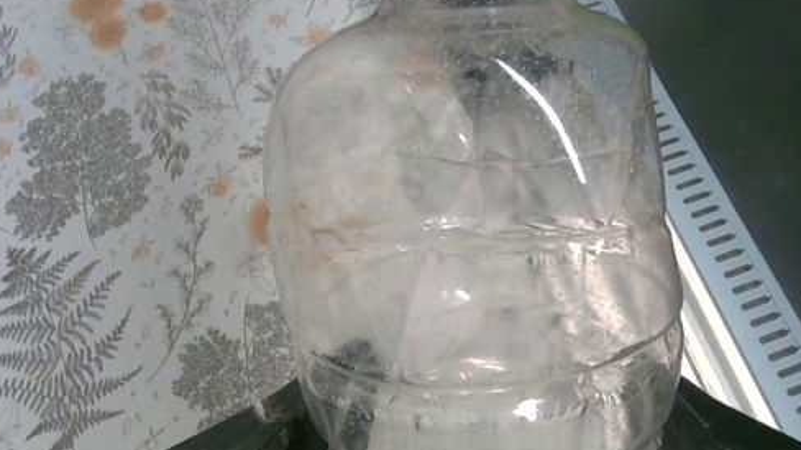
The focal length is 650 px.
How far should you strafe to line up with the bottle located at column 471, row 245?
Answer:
0.3 centimeters left
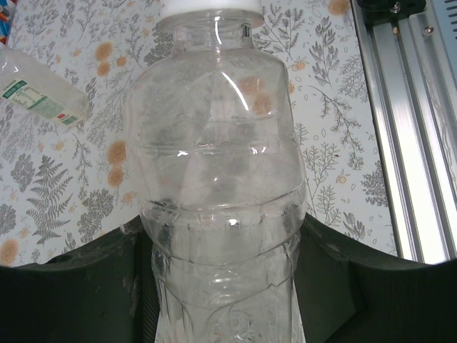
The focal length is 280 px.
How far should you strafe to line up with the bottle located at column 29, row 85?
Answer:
28.3 centimeters left
